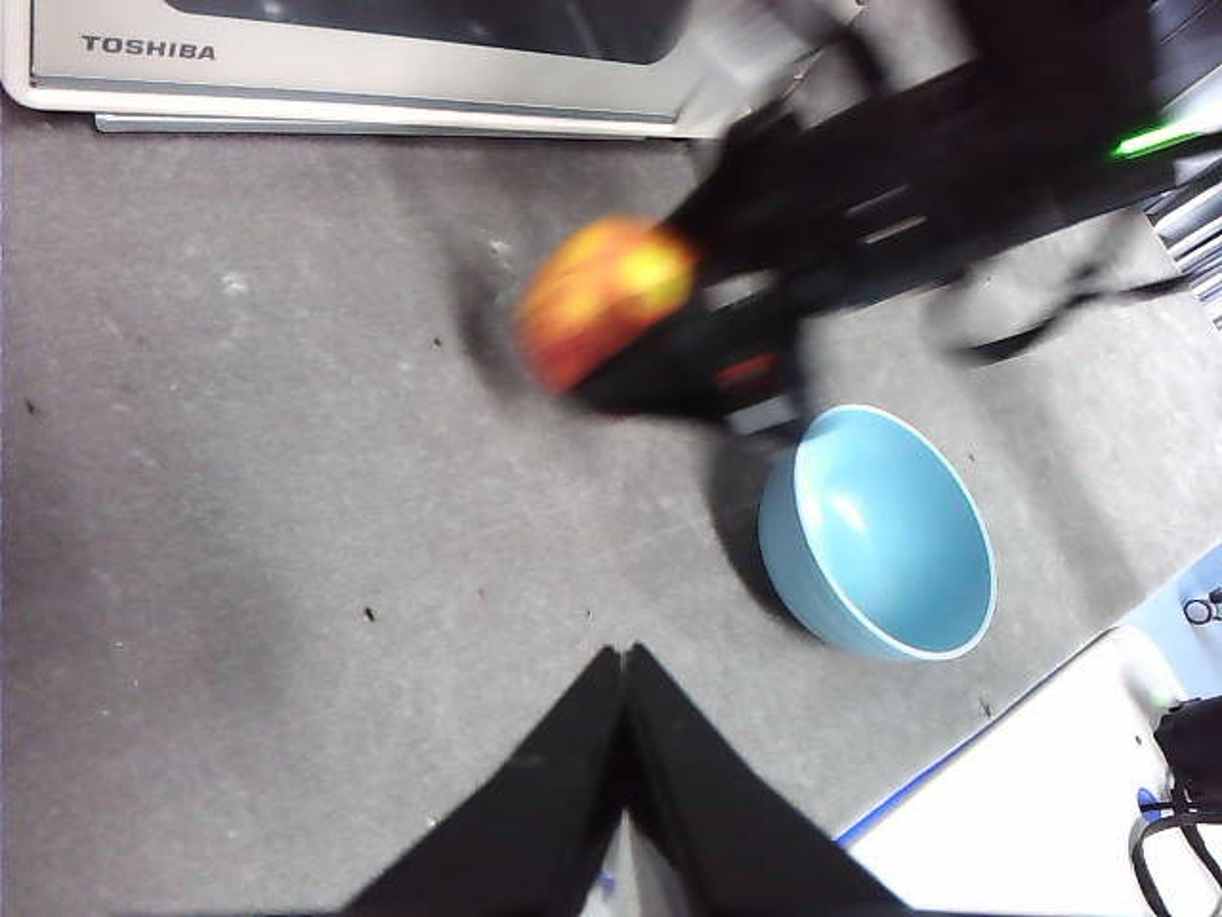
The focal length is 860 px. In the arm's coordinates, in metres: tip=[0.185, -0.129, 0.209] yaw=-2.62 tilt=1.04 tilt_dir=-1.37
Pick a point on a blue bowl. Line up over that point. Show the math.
Blue bowl: pixel (875, 549)
Spot straight below the gripper: (325, 877)
Error right in the image ≈ 0.247 m
Error up in the image ≈ 0.173 m
Image right, in the arm's axes = (cos(yaw), sin(yaw)) = (cos(-2.62), sin(-2.62)) = (-0.867, -0.498)
Image up, in the arm's axes = (-sin(yaw), cos(yaw)) = (0.498, -0.867)
Move = error right × image right + error up × image up = 0.247 × (-0.867, -0.498) + 0.173 × (0.498, -0.867) = (-0.128, -0.273) m
New position = tip + move = (0.185, -0.129) + (-0.128, -0.273) = (0.057, -0.402) m
Length of the move = √((-0.128)² + (-0.273)²) = 0.302 m
Already lined up (within 0.02 m)? 0.302 ≥ 0.02, so no
